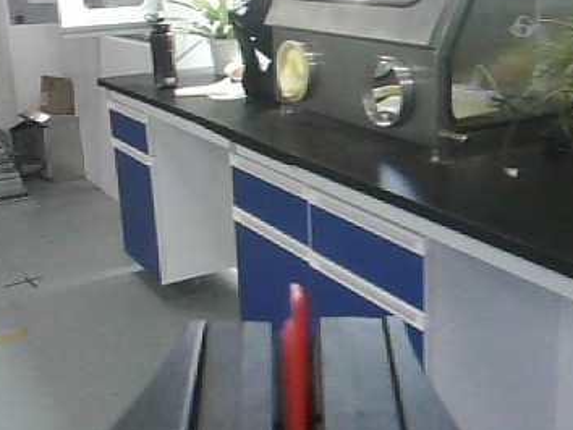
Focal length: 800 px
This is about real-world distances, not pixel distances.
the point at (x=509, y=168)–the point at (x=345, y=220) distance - 0.324 m
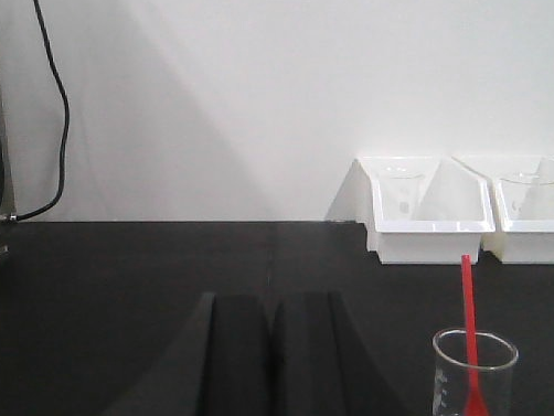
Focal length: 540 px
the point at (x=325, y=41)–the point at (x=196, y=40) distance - 0.205 m
